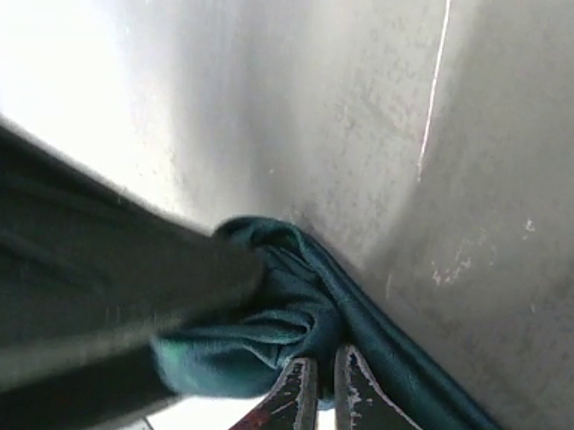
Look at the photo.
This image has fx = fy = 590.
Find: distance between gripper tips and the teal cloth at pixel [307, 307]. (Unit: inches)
Estimated at 0.7 inches.
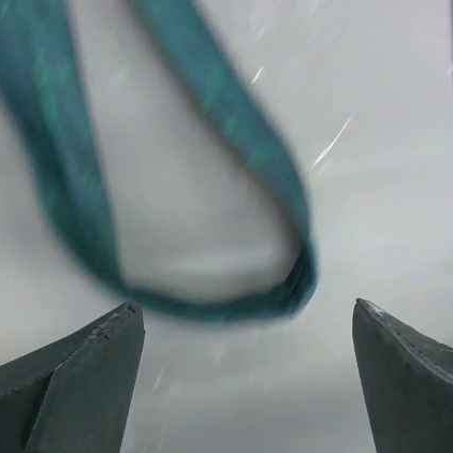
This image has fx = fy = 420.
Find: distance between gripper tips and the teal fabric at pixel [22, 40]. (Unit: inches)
Estimated at 6.3 inches.
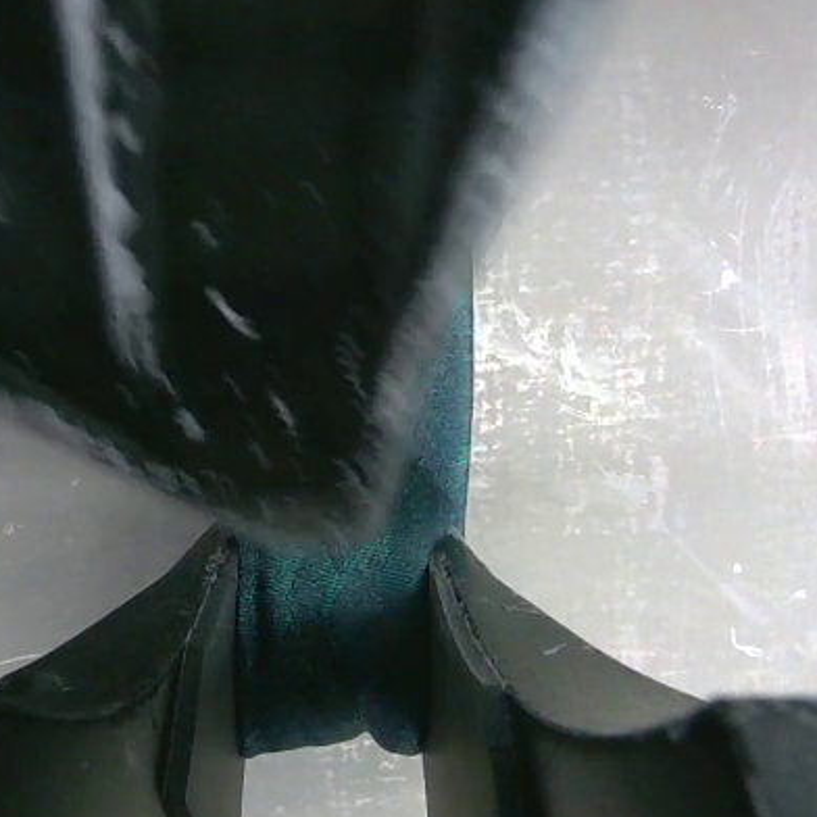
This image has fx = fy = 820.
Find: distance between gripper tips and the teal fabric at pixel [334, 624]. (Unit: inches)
Estimated at 1.2 inches.
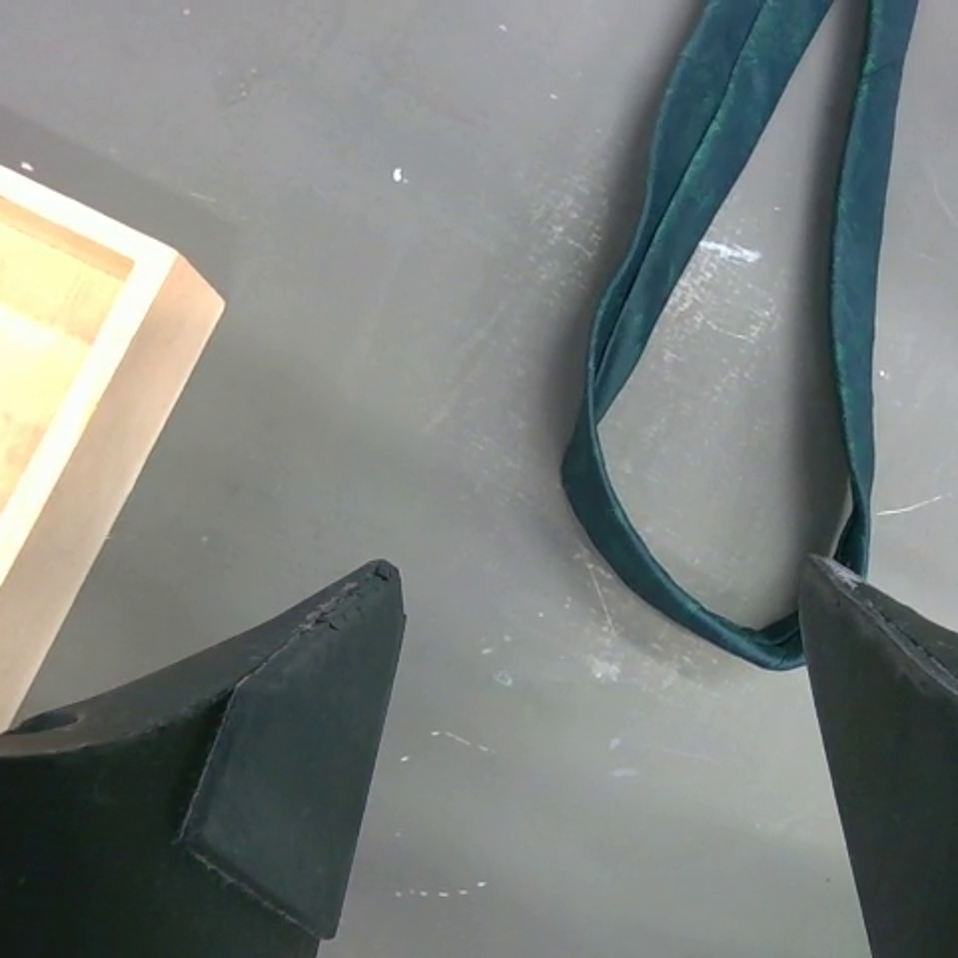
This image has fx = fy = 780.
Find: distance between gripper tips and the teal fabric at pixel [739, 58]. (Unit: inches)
Estimated at 8.4 inches.
